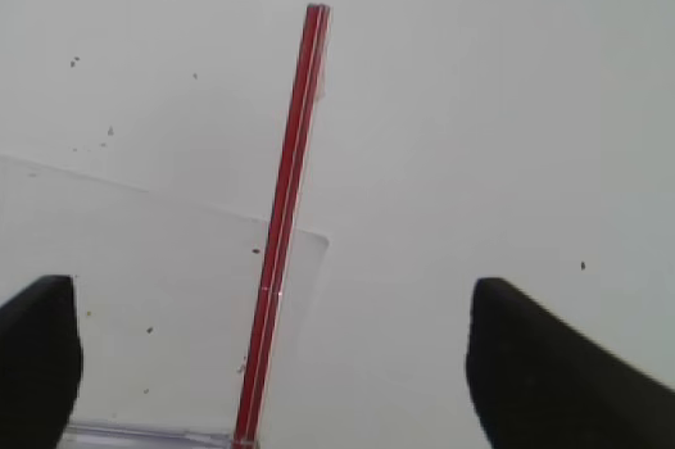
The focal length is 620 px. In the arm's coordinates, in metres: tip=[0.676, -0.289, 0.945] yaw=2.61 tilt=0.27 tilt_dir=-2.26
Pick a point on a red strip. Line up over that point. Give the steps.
Red strip: pixel (284, 236)
Spot straight below the gripper: (256, 179)
Offset right in the image ≈ 0.013 m
Offset up in the image ≈ -0.028 m
Image right, in the arm's axes = (cos(yaw), sin(yaw)) = (cos(2.61), sin(2.61)) = (-0.862, 0.507)
Image up, in the arm's axes = (-sin(yaw), cos(yaw)) = (-0.507, -0.862)
Move = offset right × image right + offset up × image up = 0.013 × (-0.862, 0.507) + (-0.028) × (-0.507, -0.862) = (0.003, 0.031) m
New position = tip + move = (0.676, -0.289) + (0.003, 0.031) = (0.679, -0.258) m
Distance to move = √(0.003² + 0.031²) = 0.031 m
Lined up before the move (within 0.02 m)? 0.031 ≥ 0.02, so no
